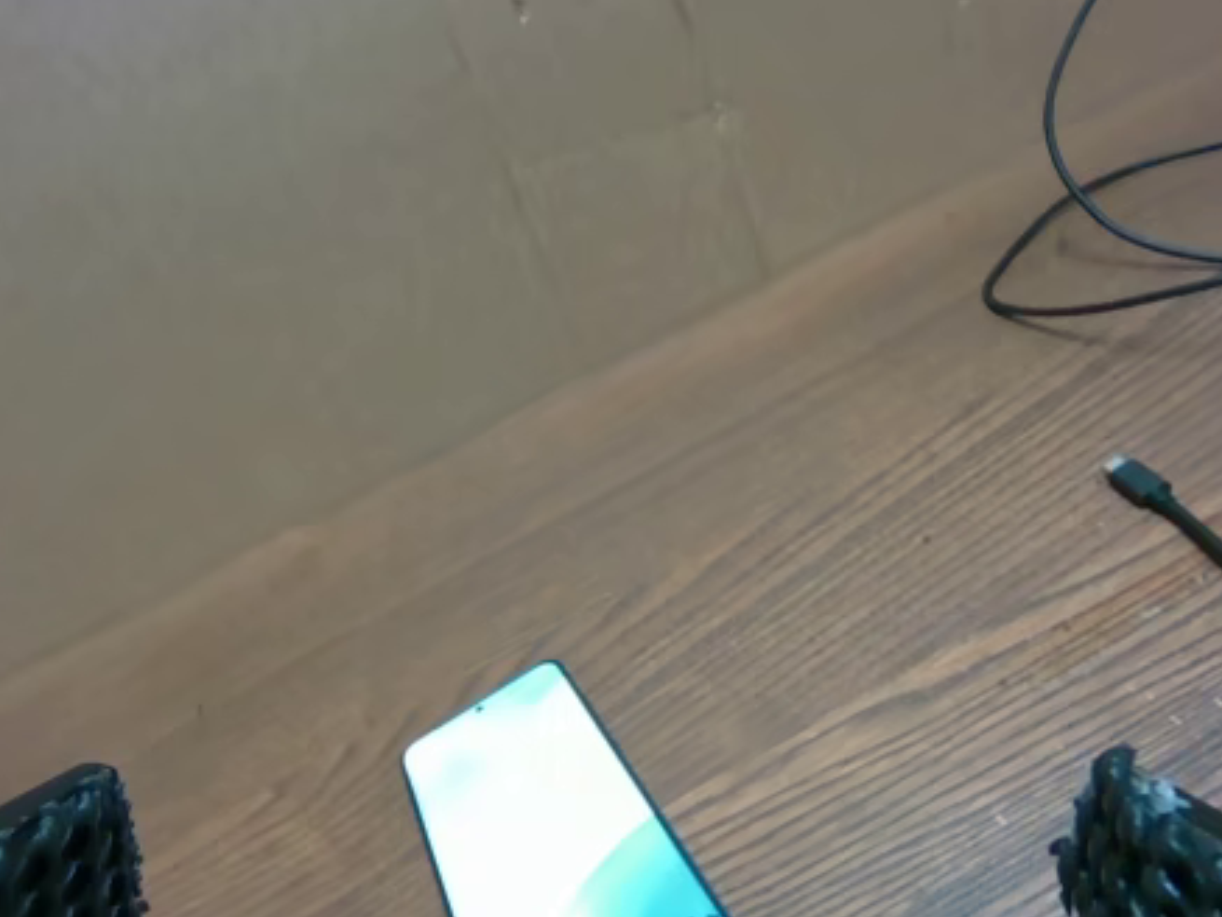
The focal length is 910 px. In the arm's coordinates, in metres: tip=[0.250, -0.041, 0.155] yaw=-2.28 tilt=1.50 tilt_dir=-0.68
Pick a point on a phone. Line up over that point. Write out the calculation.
Phone: at (585, 910)
Spot straight below the gripper: below the image
Error right in the image ≈ -0.058 m
Error up in the image ≈ 0.104 m
Image right, in the arm's axes = (cos(yaw), sin(yaw)) = (cos(-2.28), sin(-2.28)) = (-0.651, -0.759)
Image up, in the arm's axes = (-sin(yaw), cos(yaw)) = (0.759, -0.651)
Move = error right · image right + error up · image up = -0.058 · (-0.651, -0.759) + 0.104 · (0.759, -0.651) = (0.117, -0.024) m
Goal = tip + move = (0.250, -0.041) + (0.117, -0.024) = (0.367, -0.065) m
Length of the move = √(0.117² + (-0.024)²) = 0.119 m
Lined up to begin with (within 0.02 m)? 0.119 ≥ 0.02, so no
